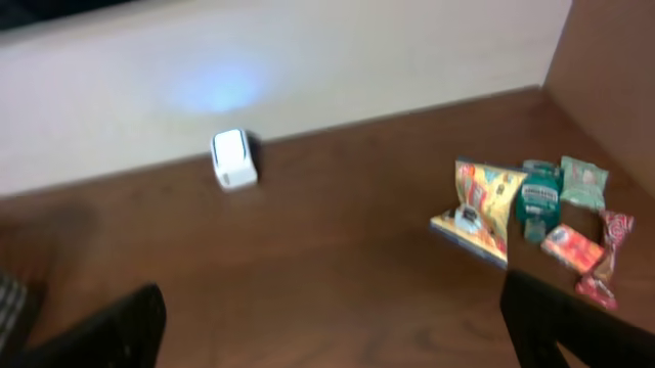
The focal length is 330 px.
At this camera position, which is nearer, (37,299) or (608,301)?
(608,301)

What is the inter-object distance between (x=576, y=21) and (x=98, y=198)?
1.206m

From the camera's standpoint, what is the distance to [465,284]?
1.824 feet

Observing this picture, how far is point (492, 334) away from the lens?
501 mm

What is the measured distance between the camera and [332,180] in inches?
29.74

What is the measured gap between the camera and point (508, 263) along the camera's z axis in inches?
22.27

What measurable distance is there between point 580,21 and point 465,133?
0.313 m

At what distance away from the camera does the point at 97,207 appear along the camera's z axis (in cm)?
84.8

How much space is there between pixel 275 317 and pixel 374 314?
0.563ft

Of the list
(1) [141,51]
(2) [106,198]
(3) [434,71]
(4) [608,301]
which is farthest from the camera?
(2) [106,198]

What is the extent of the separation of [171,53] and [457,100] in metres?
0.691

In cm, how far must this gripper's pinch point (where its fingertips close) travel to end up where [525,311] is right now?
5.3

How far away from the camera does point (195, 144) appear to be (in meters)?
0.878

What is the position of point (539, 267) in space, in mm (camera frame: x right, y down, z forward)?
(362, 142, 553)

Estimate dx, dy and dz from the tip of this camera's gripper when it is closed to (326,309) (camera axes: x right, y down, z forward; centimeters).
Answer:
(0.5, 18.5, 48.0)

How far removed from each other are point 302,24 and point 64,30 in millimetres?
466

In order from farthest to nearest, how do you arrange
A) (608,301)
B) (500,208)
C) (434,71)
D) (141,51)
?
(434,71)
(141,51)
(500,208)
(608,301)

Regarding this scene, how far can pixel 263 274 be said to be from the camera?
0.637m

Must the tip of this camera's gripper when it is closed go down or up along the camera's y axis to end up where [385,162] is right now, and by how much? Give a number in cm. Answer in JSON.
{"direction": "up", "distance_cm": 8.3}

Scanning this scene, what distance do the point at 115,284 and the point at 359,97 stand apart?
68.5cm

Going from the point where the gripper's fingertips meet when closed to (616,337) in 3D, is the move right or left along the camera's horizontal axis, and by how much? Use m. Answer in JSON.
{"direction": "right", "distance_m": 0.053}

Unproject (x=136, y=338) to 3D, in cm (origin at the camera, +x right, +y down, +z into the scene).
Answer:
(-4.6, 3.9, 8.1)

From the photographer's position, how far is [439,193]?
685mm

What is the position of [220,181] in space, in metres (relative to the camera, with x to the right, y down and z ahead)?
(-0.238, -0.003, 0.760)

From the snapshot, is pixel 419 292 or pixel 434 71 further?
pixel 434 71

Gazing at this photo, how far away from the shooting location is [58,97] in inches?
29.27

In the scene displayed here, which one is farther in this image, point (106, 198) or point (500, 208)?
point (106, 198)
